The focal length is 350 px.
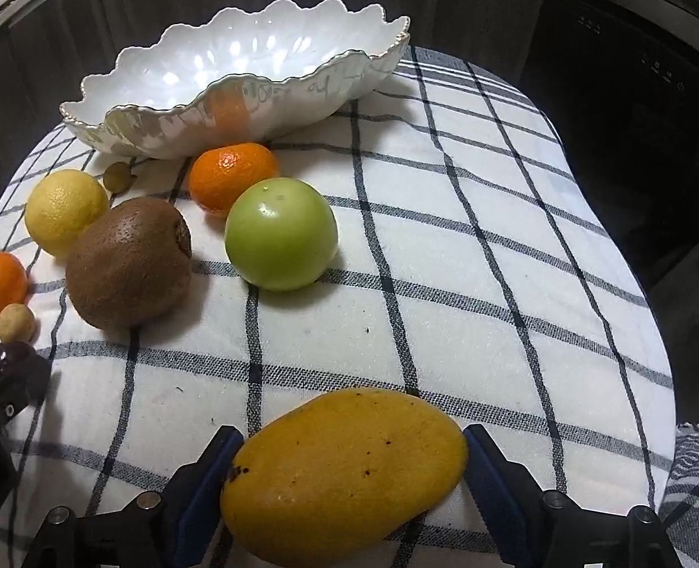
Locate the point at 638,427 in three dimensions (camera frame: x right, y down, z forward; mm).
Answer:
(142, 63, 113)

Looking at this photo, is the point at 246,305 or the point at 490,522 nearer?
the point at 490,522

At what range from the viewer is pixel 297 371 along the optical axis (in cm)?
13.1

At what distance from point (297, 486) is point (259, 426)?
0.05m

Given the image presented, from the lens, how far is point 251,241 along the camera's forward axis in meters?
0.13

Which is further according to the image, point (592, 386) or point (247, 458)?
point (592, 386)

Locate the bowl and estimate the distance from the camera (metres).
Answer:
(238,77), 0.137 metres

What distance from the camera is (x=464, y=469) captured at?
9.3cm

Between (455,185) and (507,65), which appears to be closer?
(455,185)

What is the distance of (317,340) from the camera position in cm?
13.9

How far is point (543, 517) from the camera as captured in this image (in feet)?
0.19

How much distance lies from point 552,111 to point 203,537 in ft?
2.62

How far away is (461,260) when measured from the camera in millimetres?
164

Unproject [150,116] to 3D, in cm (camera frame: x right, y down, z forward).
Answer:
(-10.1, -9.1, 14.3)

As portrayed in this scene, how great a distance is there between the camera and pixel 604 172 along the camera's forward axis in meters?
0.43

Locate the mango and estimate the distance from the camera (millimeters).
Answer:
(345, 475), 76 millimeters

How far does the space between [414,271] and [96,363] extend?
0.521 feet

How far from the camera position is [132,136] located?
0.15m

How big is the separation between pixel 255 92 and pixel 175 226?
80 mm
